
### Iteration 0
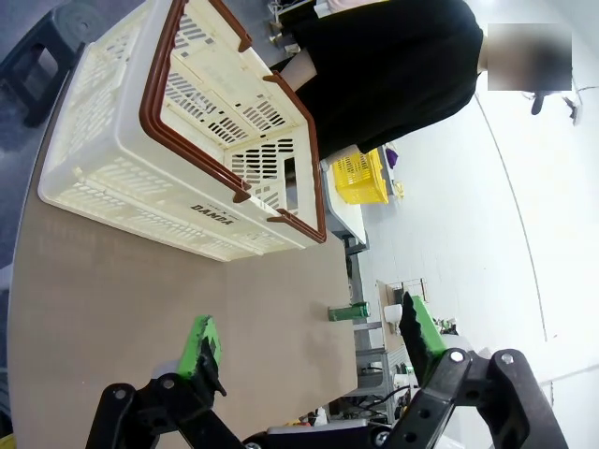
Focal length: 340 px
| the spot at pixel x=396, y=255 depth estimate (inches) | 182.4 |
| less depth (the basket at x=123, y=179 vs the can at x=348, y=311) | basket |

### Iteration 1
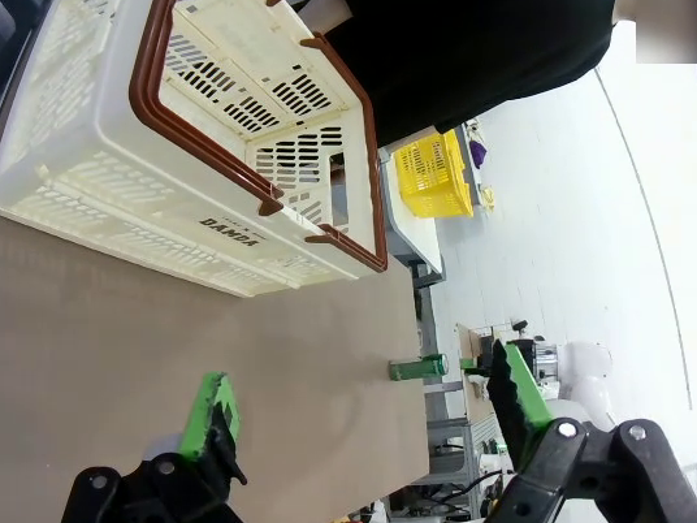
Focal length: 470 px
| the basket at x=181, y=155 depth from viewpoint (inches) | 10.5 |

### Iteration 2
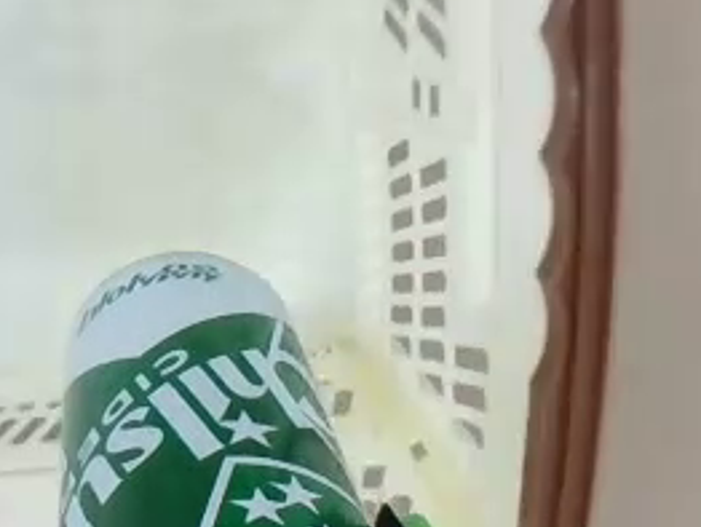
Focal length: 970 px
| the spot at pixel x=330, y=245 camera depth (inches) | 15.9 |
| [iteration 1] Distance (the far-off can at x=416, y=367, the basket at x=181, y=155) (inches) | 36.4 |
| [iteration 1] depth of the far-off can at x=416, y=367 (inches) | 43.0 |
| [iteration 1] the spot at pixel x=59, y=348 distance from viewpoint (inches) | 14.0 |
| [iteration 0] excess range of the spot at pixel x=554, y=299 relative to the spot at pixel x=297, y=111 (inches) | 111.8 |
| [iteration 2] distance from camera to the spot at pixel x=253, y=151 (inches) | 15.3 |
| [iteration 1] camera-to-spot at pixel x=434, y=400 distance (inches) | 131.2 |
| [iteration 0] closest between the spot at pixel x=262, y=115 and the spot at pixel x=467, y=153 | spot at pixel x=262, y=115 |
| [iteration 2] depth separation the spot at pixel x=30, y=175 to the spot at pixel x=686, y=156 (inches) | 2.8 |
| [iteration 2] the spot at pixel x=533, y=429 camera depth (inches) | 8.6 |
